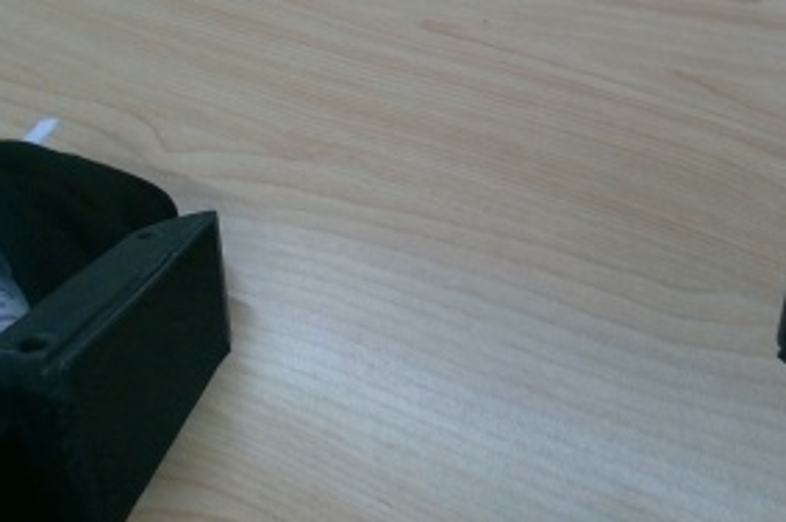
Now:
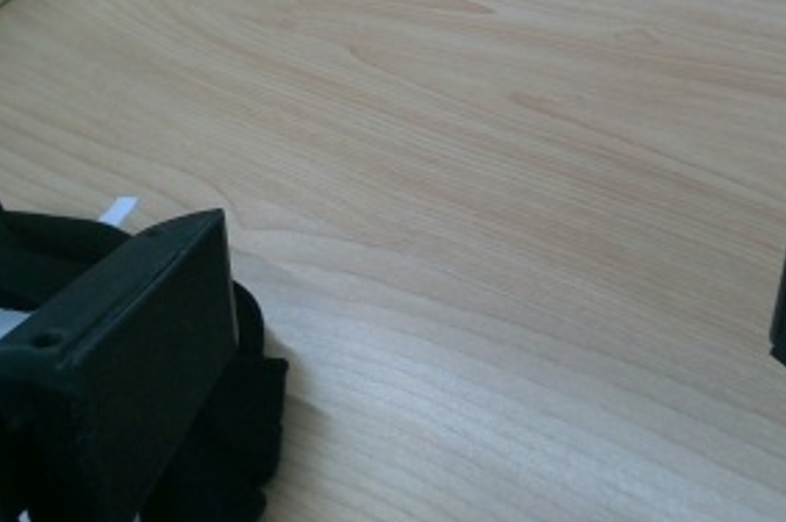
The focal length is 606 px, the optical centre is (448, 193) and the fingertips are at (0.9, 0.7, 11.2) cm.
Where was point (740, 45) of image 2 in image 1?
out of view
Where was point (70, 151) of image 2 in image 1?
out of view
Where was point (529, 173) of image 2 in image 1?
[435, 88]
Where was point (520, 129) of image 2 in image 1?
[430, 51]
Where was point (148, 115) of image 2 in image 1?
[74, 58]
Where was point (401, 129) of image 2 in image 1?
[318, 57]
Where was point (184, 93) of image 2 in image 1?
[109, 36]
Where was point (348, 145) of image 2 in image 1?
[267, 74]
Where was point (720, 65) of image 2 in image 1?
out of view
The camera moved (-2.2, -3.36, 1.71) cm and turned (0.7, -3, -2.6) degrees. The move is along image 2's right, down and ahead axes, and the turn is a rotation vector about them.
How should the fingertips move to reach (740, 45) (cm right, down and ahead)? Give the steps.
Same point in image 1: out of view, so can't triangulate
Depth ~ 27.1 cm
Right of the camera = (x - centre x) * depth / focal length = (740 - 448) * 27.1 / 606 = 13.1 cm
Down from the camera = (y - centre y) * depth / focal length = (45 - 193) * 27.1 / 606 = -6.6 cm
From the fingertips = (right, down, depth) - fingertips = (13.1, -6.6, 27.1) - (0.9, 0.7, 11.2) = (12.2, -7.3, 15.9) cm
Would the fingertips close on that exact spot? no
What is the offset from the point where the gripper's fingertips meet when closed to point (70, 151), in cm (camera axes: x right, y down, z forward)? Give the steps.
Same point in image 1: out of view, so can't triangulate
Depth ~ 28.4 cm
Right of the camera ~ -17.9 cm
Down from the camera ~ -2.0 cm
From the fingertips = (right, down, depth) - fingertips = (-17.9, -2.0, 28.4) - (0.9, 0.7, 11.2) = (-18.8, -2.7, 17.2) cm
Would the fingertips close on that exact spot? no
